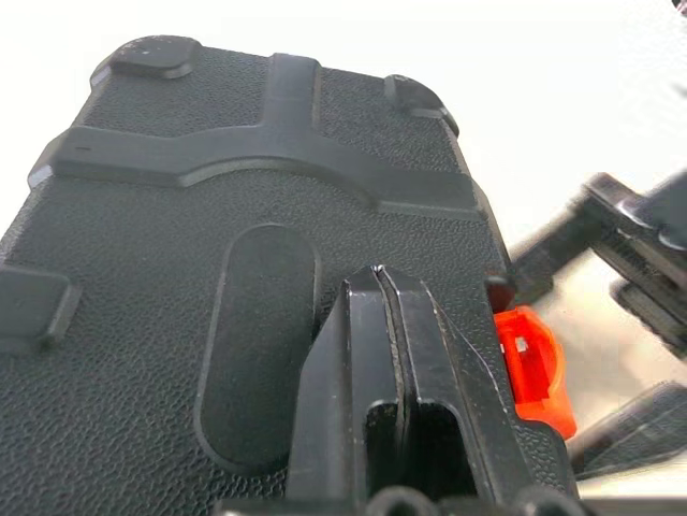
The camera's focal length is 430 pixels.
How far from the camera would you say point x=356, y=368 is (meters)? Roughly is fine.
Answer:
0.06 meters.
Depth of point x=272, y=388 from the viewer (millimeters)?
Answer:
83 millimeters.
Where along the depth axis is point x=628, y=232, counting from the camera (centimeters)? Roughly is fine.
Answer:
13 centimeters.
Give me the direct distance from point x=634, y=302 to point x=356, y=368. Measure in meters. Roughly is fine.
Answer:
0.12 meters.
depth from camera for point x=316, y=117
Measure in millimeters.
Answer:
134 millimeters.
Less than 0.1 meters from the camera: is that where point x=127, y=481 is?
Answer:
Yes.
